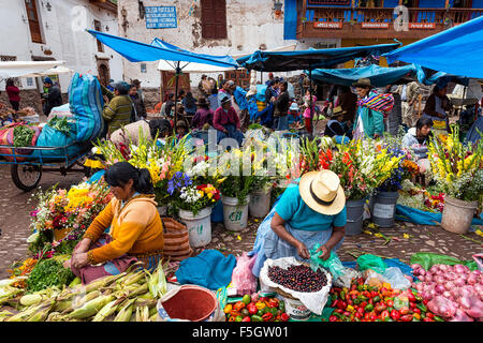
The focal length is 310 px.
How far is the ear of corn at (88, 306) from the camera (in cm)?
230.3
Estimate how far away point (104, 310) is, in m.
2.30
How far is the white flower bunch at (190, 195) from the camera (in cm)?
363.6
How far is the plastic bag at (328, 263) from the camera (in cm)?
252.3
